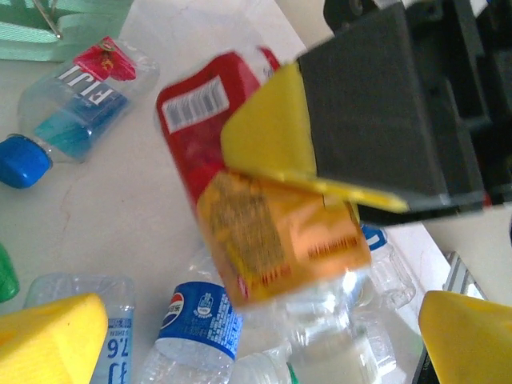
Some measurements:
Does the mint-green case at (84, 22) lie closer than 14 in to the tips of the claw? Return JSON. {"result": true}
